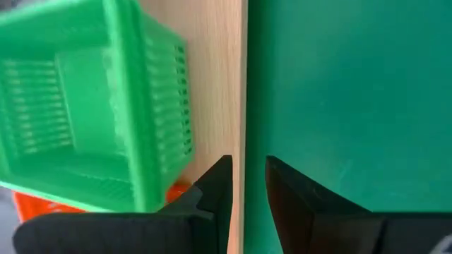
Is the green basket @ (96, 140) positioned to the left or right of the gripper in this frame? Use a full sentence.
Relative to my fingers, the green basket @ (96, 140) is on my left.
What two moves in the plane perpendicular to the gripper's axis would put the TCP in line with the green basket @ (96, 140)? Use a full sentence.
The in-plane displacement from the gripper axis to the green basket @ (96, 140) amounts to 13.3 centimetres left and 2.7 centimetres down.
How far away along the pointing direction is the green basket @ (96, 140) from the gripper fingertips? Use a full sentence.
Only counting the approach direction, the green basket @ (96, 140) is forward of the fingertip plane by 9.8 centimetres.
